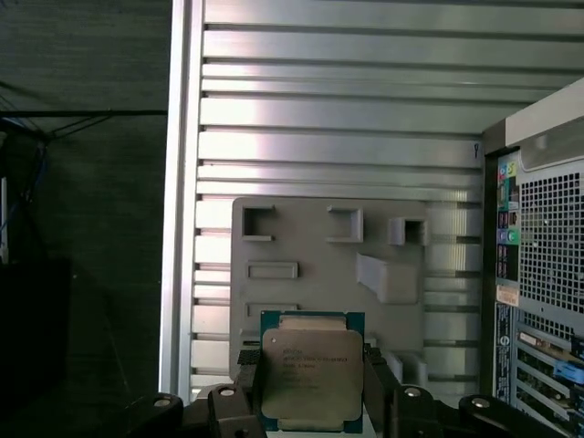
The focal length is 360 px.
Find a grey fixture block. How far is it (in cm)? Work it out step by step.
Position in the image: (392, 280)
Opposite edges: (381, 303), (390, 261)
Size in pixels = sqrt((390 - 381)^2 + (303 - 261)^2) = 43 px
Actual size ≈ 3.2 cm
Distance = focal length * actual size / size in pixels = 360 * 3.2 / 43 = 26.8 cm
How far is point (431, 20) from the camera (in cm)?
42.0
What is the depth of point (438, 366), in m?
0.412
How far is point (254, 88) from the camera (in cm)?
42.0
